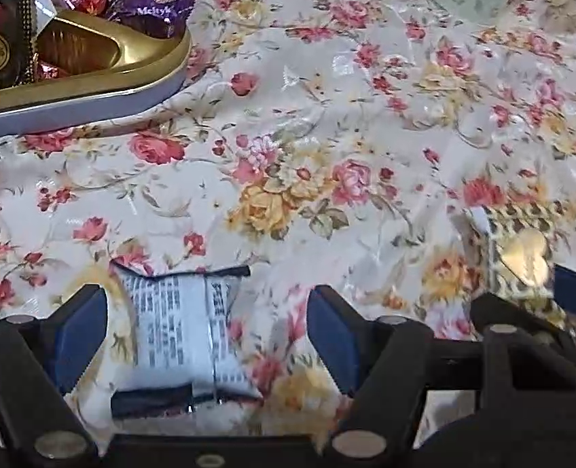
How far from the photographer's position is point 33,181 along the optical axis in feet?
0.69

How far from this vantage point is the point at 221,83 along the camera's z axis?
0.812 ft

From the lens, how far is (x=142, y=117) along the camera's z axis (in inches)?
9.23

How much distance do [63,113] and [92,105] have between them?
15mm

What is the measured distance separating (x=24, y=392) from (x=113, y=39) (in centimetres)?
19.6

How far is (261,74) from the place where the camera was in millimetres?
260

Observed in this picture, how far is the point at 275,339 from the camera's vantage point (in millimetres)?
199

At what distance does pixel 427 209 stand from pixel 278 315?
0.09 metres

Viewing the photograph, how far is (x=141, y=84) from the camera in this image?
0.22 m

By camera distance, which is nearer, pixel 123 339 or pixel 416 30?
pixel 123 339

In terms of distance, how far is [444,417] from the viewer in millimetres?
184

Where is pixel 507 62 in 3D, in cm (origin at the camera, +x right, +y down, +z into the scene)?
(15.3, -11.1, 30.7)

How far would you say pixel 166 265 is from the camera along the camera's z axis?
207mm

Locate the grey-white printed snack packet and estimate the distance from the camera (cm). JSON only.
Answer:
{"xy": [187, 333], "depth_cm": 16.9}

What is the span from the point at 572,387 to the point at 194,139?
210 mm

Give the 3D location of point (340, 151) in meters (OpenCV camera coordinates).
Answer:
(0.027, -0.041, 0.254)

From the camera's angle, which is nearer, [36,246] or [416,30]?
[36,246]

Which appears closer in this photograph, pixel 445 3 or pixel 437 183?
pixel 437 183
